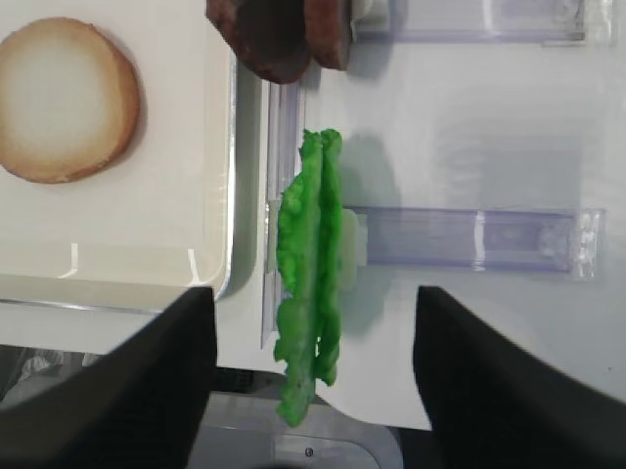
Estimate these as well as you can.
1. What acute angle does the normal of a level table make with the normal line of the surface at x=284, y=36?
68 degrees
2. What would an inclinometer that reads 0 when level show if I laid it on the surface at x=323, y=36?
52 degrees
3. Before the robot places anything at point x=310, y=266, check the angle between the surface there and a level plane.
81 degrees
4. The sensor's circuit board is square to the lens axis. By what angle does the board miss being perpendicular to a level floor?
80 degrees
